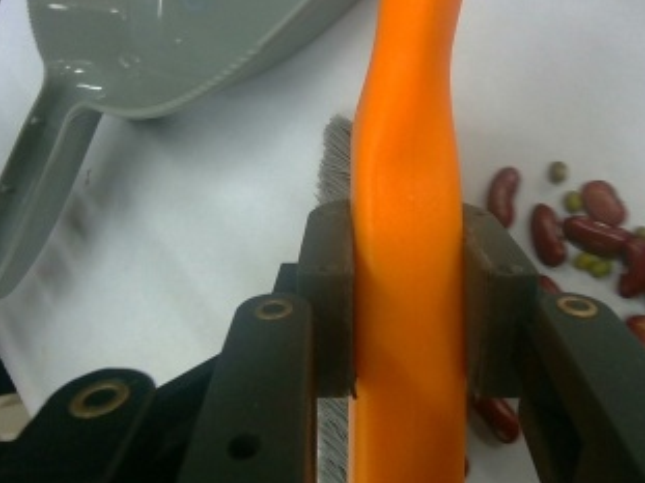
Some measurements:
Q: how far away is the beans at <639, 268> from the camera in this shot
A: approx. 102 mm
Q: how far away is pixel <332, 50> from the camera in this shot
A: approx. 156 mm
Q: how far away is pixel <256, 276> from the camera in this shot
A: approx. 171 mm
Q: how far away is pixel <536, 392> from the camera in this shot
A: approx. 68 mm
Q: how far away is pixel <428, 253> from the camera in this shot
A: approx. 78 mm
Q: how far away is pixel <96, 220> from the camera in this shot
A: approx. 228 mm
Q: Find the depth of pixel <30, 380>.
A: approx. 255 mm
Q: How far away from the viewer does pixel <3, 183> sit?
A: approx. 203 mm
